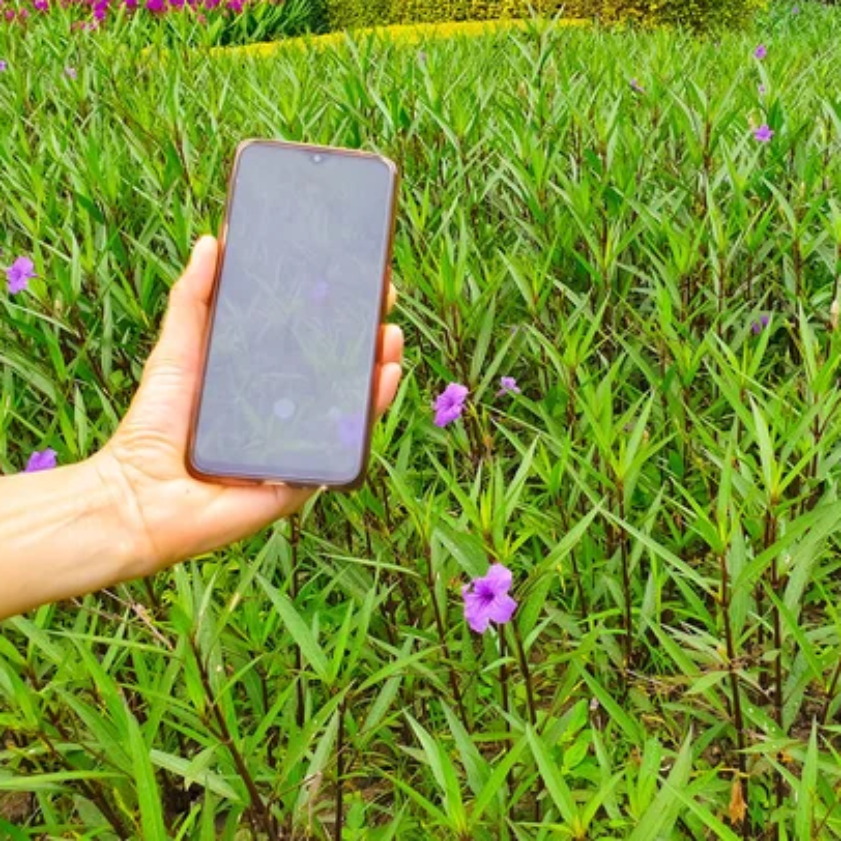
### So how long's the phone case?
Best guess, 156 millimeters.

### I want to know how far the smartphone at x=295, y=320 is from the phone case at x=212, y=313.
39 millimeters or so.

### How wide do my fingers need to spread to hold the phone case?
77 millimeters wide.

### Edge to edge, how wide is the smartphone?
80 millimeters

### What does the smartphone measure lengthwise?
close to 161 millimeters

